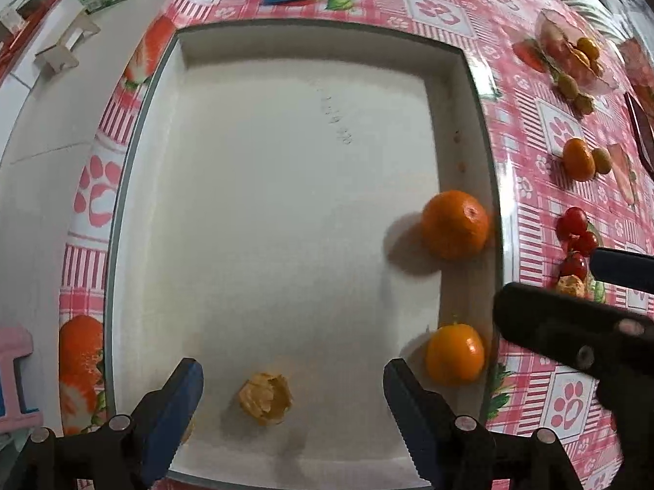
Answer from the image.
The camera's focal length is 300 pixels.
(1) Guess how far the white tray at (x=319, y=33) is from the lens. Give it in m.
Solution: 0.154 m
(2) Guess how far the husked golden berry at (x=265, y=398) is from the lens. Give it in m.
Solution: 0.143 m
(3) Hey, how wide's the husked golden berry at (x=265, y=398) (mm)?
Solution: 26 mm
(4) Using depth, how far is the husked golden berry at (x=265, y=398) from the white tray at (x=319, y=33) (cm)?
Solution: 23.4 cm
